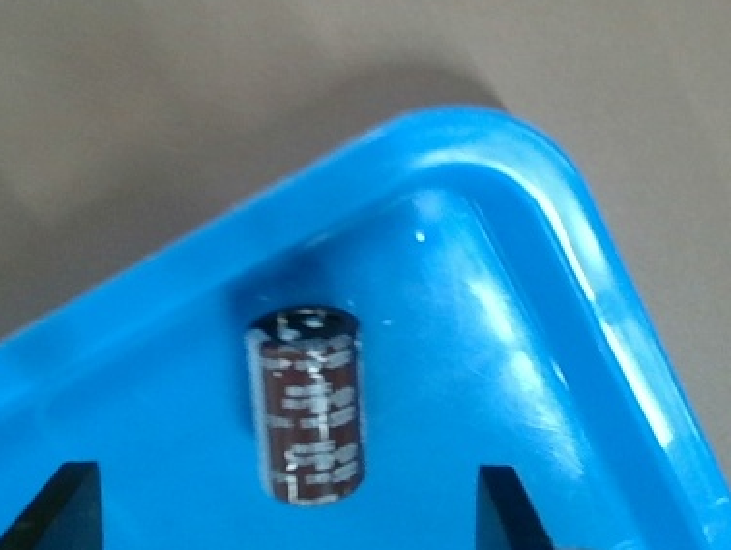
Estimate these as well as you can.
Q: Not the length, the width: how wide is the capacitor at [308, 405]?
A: About 2.7 cm.
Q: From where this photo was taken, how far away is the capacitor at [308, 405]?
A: 18.8 cm from the camera.
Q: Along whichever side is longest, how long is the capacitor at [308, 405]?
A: It's 5.2 cm long.
